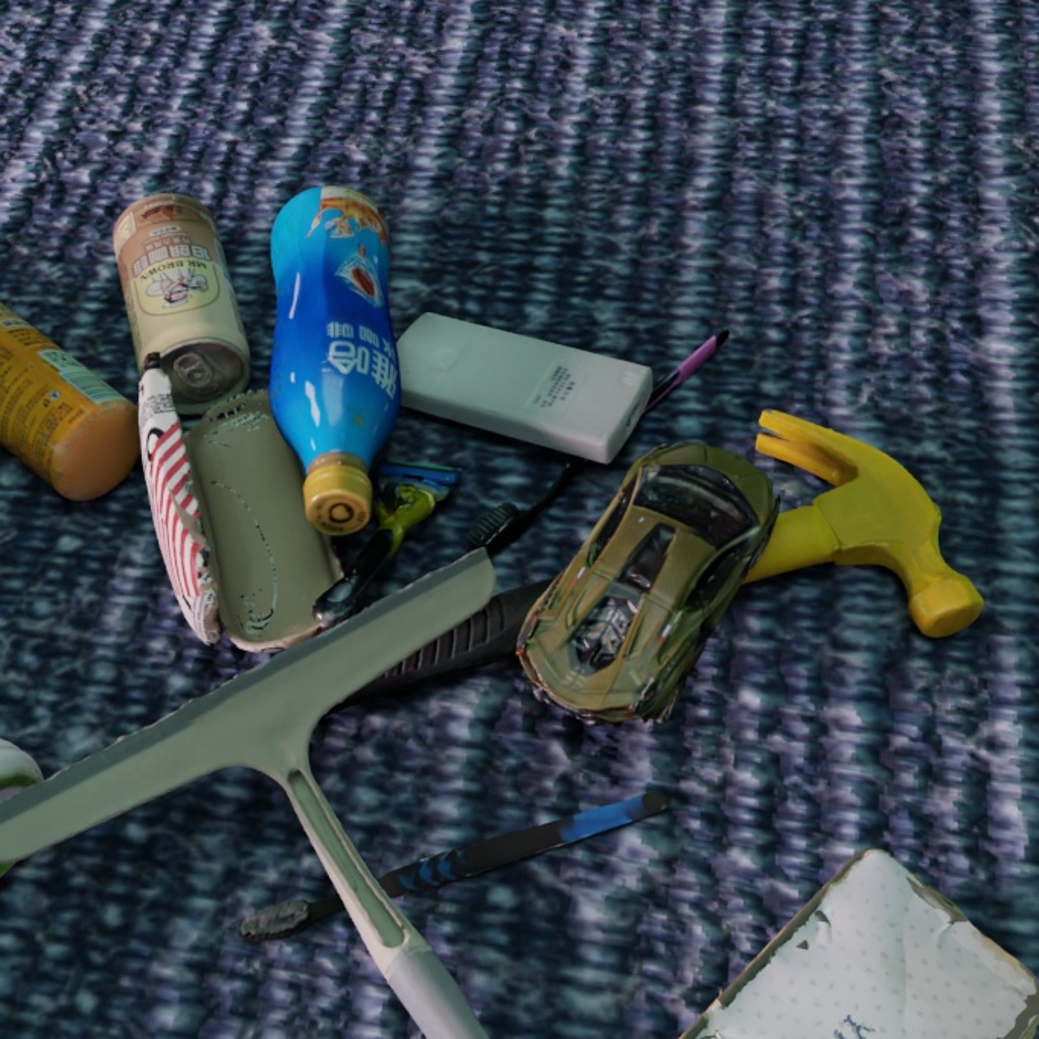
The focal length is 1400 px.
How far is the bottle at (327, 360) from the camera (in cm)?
69.1
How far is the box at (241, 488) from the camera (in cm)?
66.1
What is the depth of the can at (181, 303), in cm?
74.6
